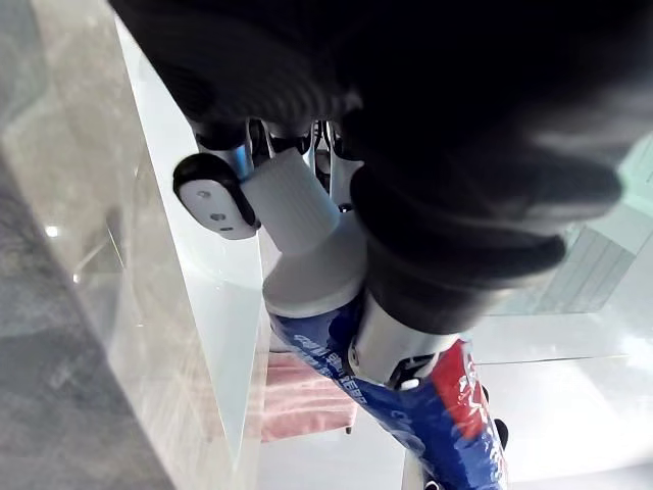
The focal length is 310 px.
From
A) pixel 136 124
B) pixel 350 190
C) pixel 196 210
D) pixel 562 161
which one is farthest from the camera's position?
pixel 136 124

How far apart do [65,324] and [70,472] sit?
0.264ft

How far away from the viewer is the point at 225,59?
6.0 cm

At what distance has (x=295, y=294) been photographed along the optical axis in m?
0.093

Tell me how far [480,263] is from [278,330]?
0.065 metres

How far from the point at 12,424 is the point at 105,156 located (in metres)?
0.097

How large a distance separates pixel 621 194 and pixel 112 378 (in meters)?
0.156

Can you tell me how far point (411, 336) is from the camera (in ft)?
0.262

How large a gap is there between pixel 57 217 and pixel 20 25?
0.047 meters

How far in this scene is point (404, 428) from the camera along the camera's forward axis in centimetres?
11.5

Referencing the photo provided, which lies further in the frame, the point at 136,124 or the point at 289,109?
the point at 136,124

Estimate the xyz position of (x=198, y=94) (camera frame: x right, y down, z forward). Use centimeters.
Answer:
(-3.0, -3.6, 6.7)

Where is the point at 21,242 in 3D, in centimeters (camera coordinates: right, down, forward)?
(-7.6, -0.4, 7.5)

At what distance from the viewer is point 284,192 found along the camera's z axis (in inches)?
3.55

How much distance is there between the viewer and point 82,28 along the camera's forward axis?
3.70 inches

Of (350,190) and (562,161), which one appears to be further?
(350,190)

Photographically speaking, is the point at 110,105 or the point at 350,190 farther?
the point at 110,105

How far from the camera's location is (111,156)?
4.33 inches

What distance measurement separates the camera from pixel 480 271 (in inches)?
2.58

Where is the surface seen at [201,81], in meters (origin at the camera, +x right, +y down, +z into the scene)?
(-0.028, -0.037, 0.064)

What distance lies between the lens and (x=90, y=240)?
3.89 inches

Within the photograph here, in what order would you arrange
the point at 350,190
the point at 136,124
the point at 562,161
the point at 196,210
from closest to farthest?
the point at 562,161 < the point at 350,190 < the point at 196,210 < the point at 136,124

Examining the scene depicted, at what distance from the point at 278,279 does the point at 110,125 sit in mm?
83
